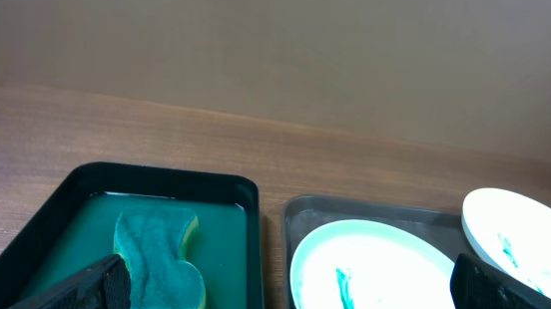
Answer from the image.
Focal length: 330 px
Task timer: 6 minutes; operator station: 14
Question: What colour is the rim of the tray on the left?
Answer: Black

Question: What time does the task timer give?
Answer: The task timer gives 6 minutes.

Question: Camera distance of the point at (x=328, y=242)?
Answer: about 33.7 centimetres

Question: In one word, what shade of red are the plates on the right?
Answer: White

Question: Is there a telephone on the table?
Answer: No, there is no telephone in view.

